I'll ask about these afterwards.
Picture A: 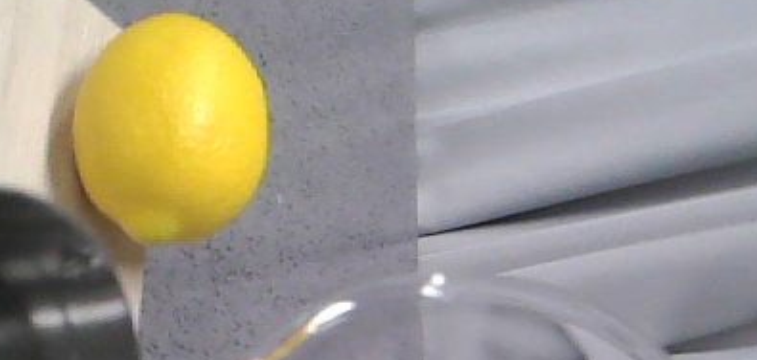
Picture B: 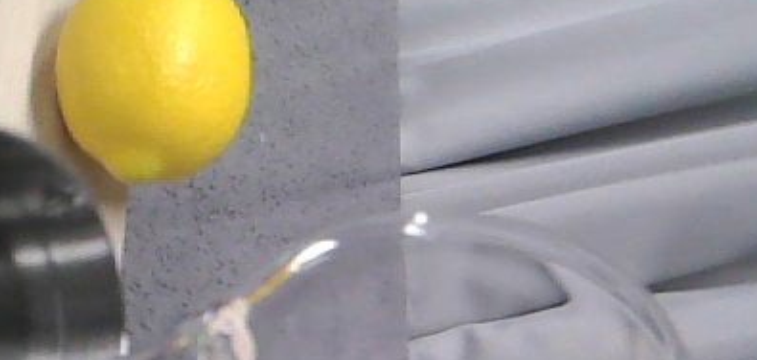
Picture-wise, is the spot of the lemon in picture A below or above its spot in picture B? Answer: below
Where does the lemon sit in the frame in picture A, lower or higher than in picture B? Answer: lower
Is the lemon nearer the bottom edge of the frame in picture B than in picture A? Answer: no
